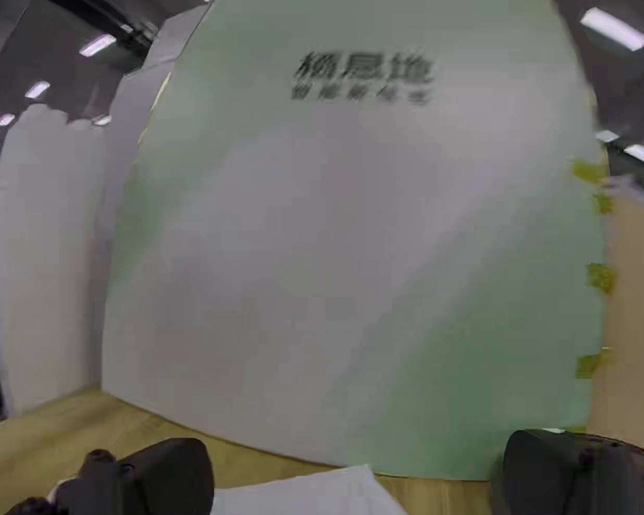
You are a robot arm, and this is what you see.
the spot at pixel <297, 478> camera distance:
43.2 centimeters.
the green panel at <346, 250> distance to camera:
52.8 centimeters.
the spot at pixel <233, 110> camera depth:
64.6 centimeters.
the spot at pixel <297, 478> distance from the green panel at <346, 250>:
42.9 centimeters.
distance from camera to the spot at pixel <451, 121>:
52.9 centimeters.
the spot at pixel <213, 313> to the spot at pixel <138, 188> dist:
40.2 centimeters.
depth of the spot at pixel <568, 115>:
47.2 centimeters.
